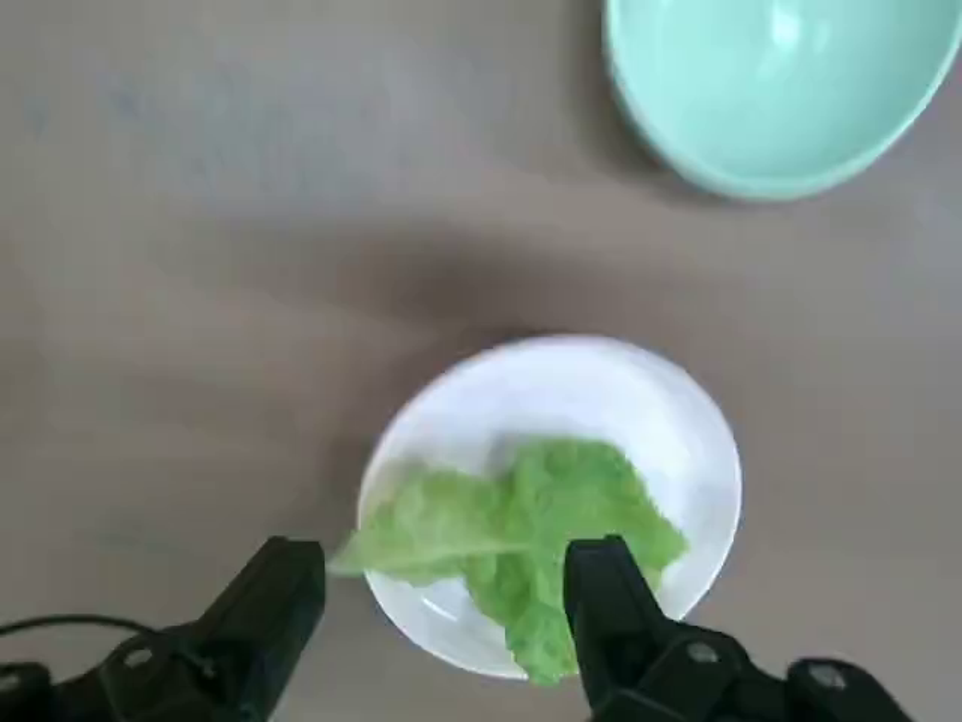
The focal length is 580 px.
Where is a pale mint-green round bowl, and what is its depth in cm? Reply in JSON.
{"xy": [770, 98], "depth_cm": 23.1}
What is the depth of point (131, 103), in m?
0.219
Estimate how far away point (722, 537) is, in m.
0.284
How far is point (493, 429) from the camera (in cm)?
27.0
